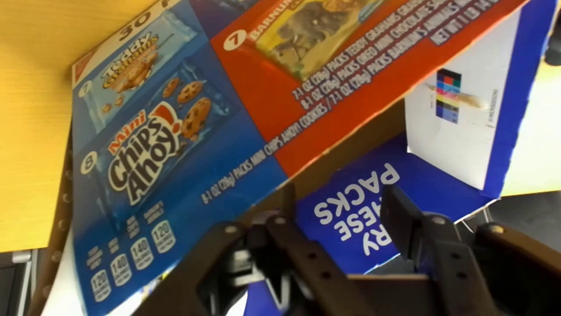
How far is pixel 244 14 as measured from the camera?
188 mm

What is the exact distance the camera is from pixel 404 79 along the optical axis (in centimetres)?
11.9

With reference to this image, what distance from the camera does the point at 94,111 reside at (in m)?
0.223

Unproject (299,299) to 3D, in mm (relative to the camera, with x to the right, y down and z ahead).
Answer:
(5, 38, 89)

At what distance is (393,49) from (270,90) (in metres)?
0.056

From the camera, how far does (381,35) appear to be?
13.3 cm

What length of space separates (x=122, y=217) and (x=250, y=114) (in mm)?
85

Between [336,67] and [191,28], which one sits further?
[191,28]

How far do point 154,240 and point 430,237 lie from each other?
115 mm

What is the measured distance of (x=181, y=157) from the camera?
0.160m

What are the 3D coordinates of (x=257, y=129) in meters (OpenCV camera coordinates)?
(-0.011, -0.013, 0.143)

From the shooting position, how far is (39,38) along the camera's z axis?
0.264 metres

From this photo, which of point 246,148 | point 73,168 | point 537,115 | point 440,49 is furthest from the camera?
point 537,115

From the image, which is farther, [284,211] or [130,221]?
[130,221]

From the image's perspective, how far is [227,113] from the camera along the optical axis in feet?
0.516

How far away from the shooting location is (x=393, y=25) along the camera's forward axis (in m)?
0.132

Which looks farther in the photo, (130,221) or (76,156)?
(76,156)

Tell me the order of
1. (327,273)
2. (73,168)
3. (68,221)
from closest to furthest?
(327,273)
(68,221)
(73,168)

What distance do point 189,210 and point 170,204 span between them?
1.3 cm

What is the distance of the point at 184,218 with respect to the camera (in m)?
0.142

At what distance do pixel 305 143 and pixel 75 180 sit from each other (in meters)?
0.154

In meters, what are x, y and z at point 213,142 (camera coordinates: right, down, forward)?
(-0.033, -0.008, 0.153)
